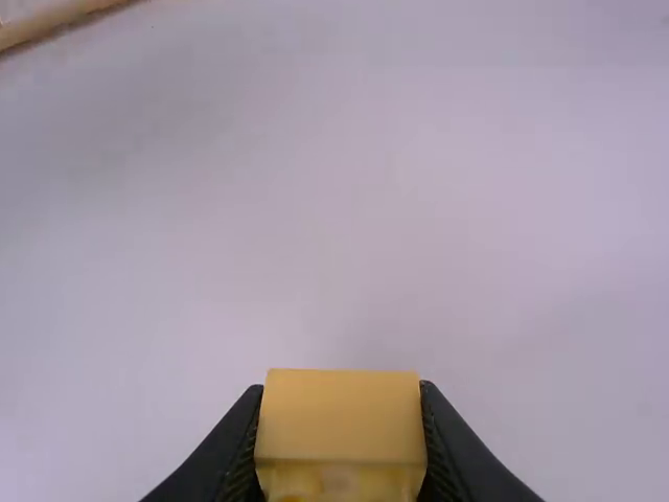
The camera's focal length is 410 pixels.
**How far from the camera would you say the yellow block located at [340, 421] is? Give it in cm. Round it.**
approximately 8 centimeters

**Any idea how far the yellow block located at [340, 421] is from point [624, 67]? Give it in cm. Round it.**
approximately 29 centimeters

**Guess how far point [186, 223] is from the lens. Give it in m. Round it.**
approximately 0.24 meters

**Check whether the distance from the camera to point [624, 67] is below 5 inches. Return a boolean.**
false

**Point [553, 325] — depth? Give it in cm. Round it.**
approximately 21 centimeters

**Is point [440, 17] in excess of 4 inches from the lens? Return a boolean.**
true

